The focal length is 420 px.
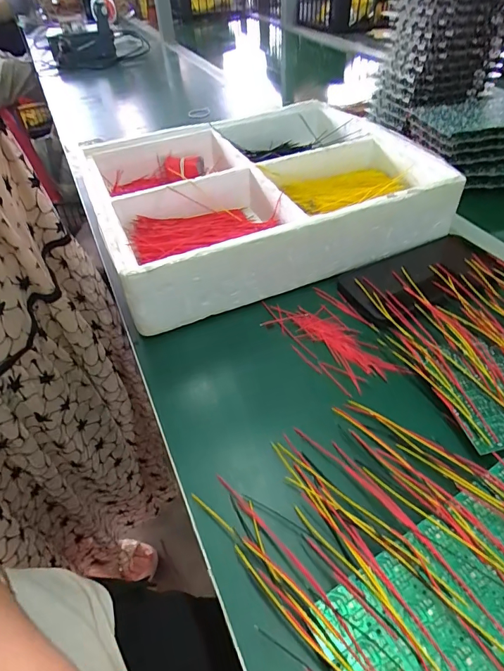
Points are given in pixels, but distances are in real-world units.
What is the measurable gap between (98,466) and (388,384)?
0.399 metres

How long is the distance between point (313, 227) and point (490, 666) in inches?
13.27

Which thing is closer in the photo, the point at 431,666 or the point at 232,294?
the point at 431,666

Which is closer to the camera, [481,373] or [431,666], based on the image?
[431,666]

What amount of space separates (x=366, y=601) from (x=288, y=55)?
1.579m

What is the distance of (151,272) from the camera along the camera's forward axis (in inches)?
14.46

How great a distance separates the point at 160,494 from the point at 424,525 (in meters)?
0.576

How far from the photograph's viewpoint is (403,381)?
0.363m

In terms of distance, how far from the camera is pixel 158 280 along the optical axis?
37.5 cm

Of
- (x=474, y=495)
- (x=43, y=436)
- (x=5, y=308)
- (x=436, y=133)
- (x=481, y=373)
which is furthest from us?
(x=436, y=133)

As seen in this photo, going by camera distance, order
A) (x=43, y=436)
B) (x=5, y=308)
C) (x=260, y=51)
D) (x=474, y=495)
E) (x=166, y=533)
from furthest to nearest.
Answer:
(x=260, y=51)
(x=166, y=533)
(x=43, y=436)
(x=5, y=308)
(x=474, y=495)

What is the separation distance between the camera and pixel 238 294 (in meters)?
0.427

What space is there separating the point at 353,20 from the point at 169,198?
3.913ft

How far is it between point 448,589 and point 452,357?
7.18 inches

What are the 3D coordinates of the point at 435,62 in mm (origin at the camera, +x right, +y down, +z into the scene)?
(273, -406, 629)

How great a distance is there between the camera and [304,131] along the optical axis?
628mm

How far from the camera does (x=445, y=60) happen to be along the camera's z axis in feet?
2.061

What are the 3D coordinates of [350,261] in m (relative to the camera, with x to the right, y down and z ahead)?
(0.107, -0.080, 0.459)

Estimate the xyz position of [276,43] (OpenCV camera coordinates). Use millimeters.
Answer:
(89, -1075, 1553)

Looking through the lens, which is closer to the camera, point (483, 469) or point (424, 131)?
point (483, 469)

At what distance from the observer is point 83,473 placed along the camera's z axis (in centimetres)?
55.2

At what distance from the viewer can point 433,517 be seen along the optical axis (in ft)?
0.885

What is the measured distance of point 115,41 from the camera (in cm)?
134.2
